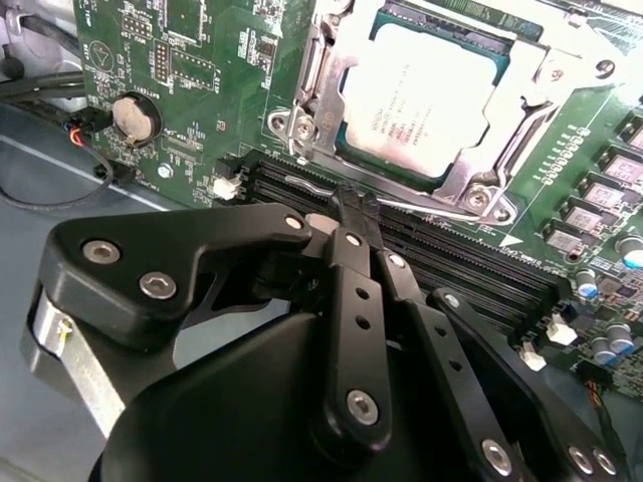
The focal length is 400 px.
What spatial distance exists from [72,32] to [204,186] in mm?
96

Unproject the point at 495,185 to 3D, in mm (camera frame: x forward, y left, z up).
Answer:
(142, -63, 19)

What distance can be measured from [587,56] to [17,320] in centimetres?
20.6

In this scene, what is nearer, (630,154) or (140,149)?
(630,154)

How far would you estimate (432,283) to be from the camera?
0.18 m

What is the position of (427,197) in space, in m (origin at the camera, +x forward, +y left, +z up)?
(0.155, -0.042, 0.016)

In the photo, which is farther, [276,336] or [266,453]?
[276,336]

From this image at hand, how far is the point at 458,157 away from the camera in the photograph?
137 mm

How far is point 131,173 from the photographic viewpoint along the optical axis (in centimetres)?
20.1

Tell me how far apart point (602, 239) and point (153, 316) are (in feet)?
0.50

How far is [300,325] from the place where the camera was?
0.08 meters

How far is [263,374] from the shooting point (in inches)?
2.72

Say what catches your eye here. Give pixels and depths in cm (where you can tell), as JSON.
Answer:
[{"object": "thin wire locking lever", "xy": [431, 209]}, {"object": "coin battery", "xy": [133, 116], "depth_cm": 17.5}, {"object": "cpu cover", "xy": [328, 80], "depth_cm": 13.8}]

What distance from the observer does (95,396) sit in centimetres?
6.5

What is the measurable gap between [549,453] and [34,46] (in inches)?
10.42

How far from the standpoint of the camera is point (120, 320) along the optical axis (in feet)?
0.22

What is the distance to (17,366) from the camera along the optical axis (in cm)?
13.2

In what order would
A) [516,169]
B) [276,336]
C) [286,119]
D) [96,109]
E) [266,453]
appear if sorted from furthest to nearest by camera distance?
[96,109] > [286,119] > [516,169] > [276,336] > [266,453]
